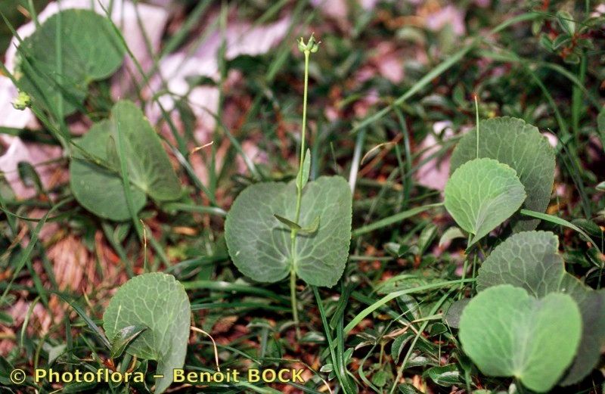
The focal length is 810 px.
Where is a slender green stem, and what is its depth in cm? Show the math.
Position in the image: (299, 197)
Edges: (296, 336), (308, 50)
Span in pixels = √((308 - 296)² + (336 - 50)²) = 286 px
True span ≈ 13.5 cm
Distance from the camera = focal length × true span / span in pixels = 810 × 13.5 / 286 = 38.2 cm
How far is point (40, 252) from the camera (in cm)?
43.8
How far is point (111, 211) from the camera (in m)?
0.430
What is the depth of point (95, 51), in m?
0.459
